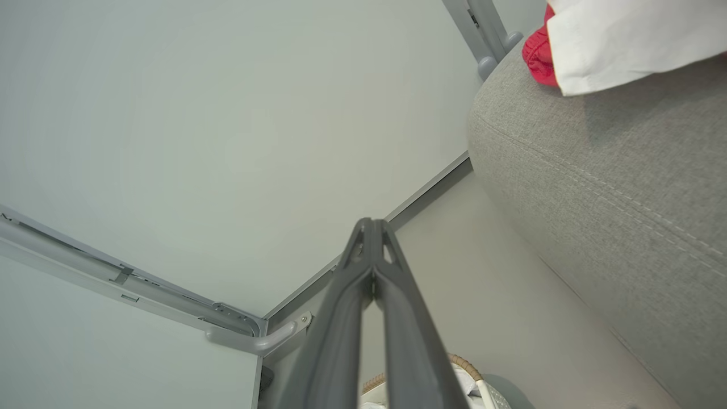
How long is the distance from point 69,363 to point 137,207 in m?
0.319

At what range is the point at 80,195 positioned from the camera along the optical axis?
1.904 feet

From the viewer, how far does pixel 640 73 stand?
0.150 metres

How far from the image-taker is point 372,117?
59.8 cm

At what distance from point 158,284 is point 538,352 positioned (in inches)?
34.71

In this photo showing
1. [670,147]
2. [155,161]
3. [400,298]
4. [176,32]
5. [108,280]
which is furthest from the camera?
[108,280]

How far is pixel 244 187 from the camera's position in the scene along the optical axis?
0.639 meters

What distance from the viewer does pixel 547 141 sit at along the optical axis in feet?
0.767

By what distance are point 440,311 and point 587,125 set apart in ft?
1.525

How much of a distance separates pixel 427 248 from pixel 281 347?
535 millimetres

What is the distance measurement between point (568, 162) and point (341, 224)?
0.576 metres

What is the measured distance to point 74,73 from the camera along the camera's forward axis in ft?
1.508

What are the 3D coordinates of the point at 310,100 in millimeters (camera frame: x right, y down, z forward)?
(-104, -209, 560)

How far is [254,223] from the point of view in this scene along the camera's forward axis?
0.695 meters

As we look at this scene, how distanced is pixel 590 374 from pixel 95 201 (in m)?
0.960

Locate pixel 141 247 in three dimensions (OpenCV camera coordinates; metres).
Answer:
(-0.551, 0.106, 0.680)

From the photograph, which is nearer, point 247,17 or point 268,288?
point 247,17

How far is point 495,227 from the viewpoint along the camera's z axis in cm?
59.2

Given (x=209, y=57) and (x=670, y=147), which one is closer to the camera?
(x=670, y=147)

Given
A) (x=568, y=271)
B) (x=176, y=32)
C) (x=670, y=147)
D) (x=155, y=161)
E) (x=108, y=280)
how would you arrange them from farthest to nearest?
(x=108, y=280), (x=155, y=161), (x=176, y=32), (x=568, y=271), (x=670, y=147)

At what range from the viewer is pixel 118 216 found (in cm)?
62.5

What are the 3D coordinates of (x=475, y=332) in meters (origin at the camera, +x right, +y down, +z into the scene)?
(0.205, 0.232, 0.503)

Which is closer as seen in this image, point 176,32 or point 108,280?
point 176,32
